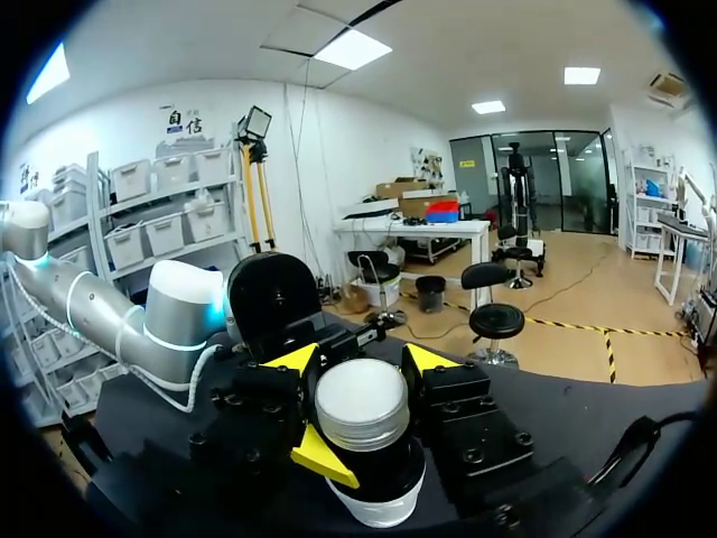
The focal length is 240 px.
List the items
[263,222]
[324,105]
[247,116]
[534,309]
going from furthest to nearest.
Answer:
[324,105]
[263,222]
[534,309]
[247,116]

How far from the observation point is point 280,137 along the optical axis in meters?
2.112

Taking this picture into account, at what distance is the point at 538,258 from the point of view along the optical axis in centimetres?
219.6

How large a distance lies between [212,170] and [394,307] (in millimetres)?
1930

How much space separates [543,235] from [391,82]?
12.519 feet

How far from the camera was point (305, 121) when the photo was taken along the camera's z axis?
89.99 inches

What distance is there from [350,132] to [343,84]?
27.68 inches

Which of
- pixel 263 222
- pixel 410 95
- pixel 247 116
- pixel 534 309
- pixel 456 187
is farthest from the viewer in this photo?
pixel 456 187

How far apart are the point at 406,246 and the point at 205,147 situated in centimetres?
278.1

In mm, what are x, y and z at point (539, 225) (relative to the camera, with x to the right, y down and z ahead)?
(3813, -938, 4069)

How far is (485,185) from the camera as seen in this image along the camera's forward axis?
4709mm

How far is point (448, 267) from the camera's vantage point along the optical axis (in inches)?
115.21

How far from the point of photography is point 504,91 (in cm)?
239.7

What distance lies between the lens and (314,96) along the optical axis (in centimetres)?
229.9

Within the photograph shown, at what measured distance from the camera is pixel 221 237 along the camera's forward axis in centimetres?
144.5

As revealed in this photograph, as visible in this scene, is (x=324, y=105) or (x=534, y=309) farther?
(x=324, y=105)

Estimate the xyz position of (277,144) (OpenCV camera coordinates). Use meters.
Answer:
(-0.913, -1.302, 2.100)

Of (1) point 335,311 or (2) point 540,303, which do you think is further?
(1) point 335,311

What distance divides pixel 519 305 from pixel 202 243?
256.9cm

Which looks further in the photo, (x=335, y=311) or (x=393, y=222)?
(x=335, y=311)

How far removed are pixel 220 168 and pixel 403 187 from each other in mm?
2384

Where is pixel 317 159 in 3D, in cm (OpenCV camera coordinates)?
(-54.3, -125.7, 248.4)

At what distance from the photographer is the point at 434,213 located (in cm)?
192.8
